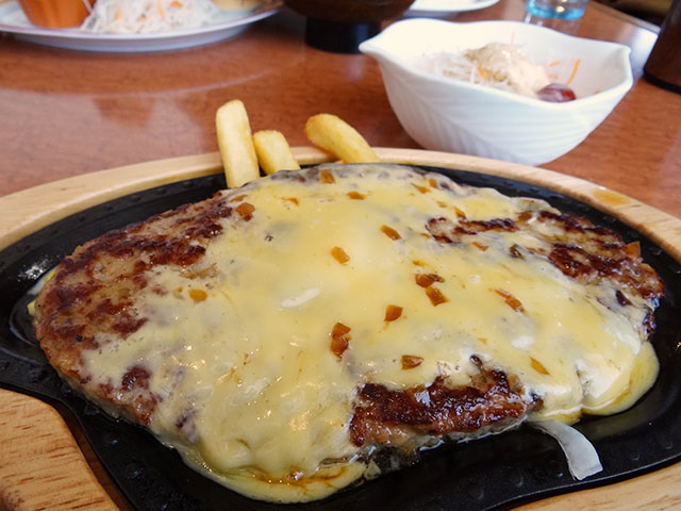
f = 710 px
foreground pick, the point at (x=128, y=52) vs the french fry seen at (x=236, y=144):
the french fry seen at (x=236, y=144)
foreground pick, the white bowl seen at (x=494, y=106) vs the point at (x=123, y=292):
the point at (x=123, y=292)
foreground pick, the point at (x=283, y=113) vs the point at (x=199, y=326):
the point at (x=199, y=326)
